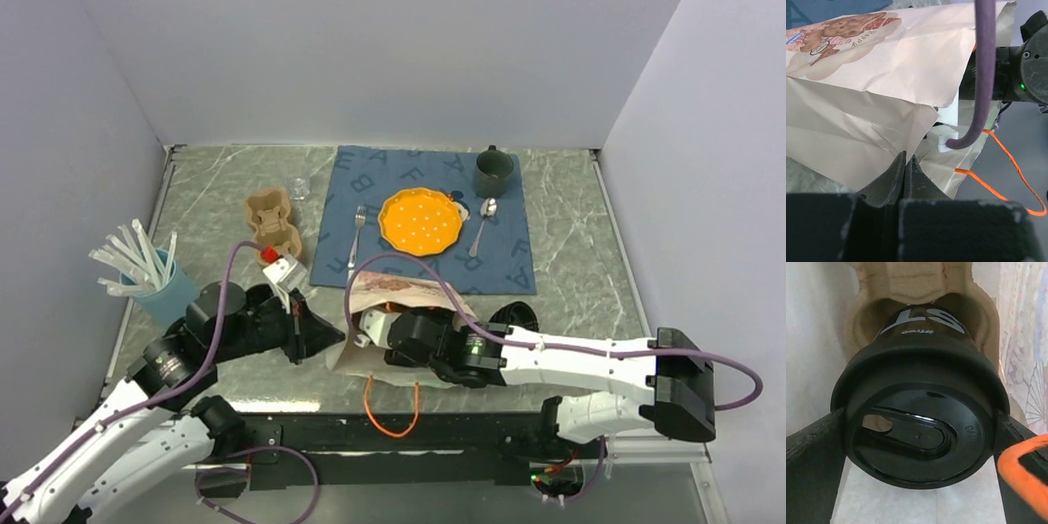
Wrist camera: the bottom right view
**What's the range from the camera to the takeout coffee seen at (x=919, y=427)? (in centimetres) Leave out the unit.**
13.7

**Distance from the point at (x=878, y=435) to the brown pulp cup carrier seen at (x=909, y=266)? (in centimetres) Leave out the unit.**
10.0

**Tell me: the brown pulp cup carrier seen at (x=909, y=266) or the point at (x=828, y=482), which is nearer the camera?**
point at (x=828, y=482)

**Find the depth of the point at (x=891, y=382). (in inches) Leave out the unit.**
4.8

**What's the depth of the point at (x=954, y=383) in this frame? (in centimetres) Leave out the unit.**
12.2

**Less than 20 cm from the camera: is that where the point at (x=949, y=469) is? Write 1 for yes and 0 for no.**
1

